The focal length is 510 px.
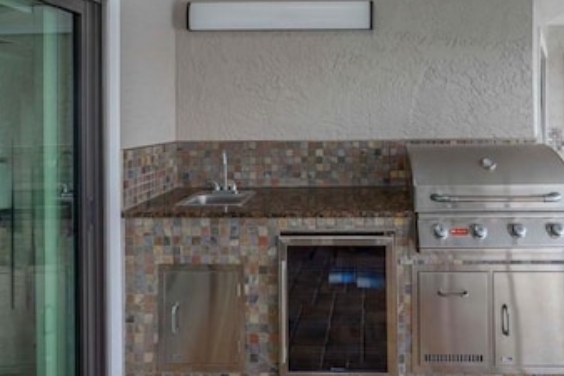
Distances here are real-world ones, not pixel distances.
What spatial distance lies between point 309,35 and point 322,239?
54.5 inches

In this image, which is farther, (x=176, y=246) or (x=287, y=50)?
(x=287, y=50)

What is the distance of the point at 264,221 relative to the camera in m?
2.62

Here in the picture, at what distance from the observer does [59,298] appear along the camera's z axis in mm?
2401

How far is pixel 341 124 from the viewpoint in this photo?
323cm

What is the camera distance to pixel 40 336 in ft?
7.57

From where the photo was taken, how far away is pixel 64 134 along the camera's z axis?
233 cm

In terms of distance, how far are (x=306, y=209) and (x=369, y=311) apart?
1.94ft

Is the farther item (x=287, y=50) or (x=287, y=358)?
(x=287, y=50)

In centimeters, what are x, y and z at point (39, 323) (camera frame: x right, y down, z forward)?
(-97, 53, 229)

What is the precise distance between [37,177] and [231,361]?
50.7 inches

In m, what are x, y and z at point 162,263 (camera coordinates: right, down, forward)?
(-0.59, 0.36, 2.72)

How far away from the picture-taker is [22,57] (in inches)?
80.9

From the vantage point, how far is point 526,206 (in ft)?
8.01

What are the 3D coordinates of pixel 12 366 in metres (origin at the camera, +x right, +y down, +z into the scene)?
(-1.01, 0.66, 2.17)

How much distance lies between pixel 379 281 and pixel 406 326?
0.26 m

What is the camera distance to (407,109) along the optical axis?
10.3ft

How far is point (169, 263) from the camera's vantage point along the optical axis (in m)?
2.72

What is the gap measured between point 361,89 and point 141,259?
1.62 metres

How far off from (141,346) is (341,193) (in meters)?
1.33

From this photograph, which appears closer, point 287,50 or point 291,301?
point 291,301
